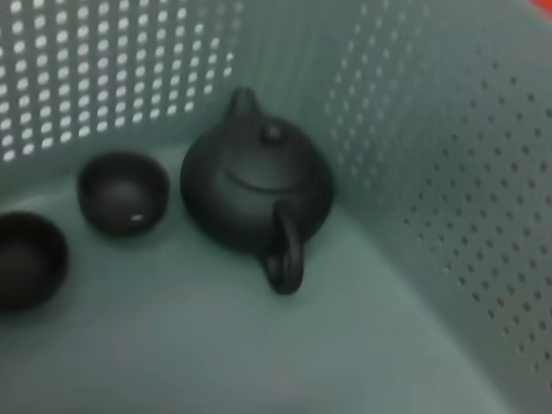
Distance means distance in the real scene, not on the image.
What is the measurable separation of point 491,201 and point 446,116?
4.5 cm

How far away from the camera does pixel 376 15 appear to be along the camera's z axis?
373 millimetres

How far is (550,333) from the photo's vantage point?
13.90 inches

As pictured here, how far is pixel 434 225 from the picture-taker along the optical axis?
1.286 feet

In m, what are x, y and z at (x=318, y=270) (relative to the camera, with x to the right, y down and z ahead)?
(0.023, 0.035, 0.417)

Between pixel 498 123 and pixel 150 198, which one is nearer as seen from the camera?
pixel 498 123

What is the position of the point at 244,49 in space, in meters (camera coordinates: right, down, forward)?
(-0.017, -0.087, 0.417)

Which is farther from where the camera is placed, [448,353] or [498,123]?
[448,353]

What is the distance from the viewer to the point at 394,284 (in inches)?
16.60

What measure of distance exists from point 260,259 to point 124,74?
0.12 metres

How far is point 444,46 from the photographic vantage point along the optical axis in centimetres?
34.6

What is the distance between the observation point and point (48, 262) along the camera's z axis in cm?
37.6

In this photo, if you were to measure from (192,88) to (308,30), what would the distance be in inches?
2.80

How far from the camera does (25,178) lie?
1.285 ft

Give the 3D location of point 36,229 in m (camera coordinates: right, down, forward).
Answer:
(-0.121, 0.011, 0.379)

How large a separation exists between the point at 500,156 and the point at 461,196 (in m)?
0.03

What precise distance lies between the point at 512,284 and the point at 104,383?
0.20 meters

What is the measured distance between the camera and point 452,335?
403mm

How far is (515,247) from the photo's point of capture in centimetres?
35.4

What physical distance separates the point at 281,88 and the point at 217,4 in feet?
0.25
